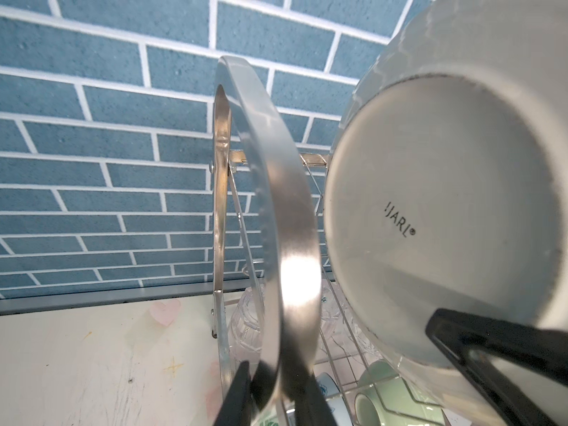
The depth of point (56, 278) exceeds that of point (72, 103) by 0.146 m.
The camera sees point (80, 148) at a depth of 0.264 m.
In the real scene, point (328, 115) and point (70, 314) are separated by 0.506 m, point to point.
